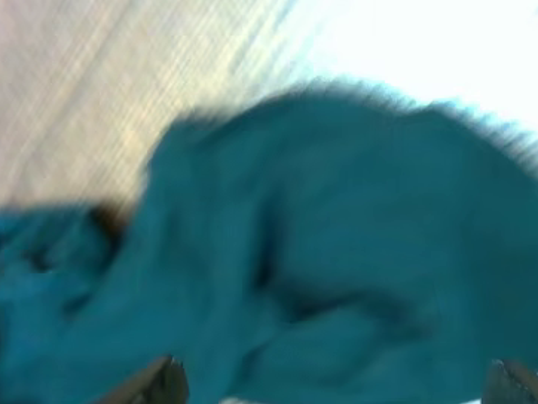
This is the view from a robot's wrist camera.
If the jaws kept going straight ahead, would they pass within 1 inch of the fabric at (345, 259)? nope
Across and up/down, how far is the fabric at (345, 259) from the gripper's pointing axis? It's 0.2 inches to the right and 2.9 inches down in the gripper's frame.
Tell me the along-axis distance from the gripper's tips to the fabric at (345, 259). It's 6.8 inches.
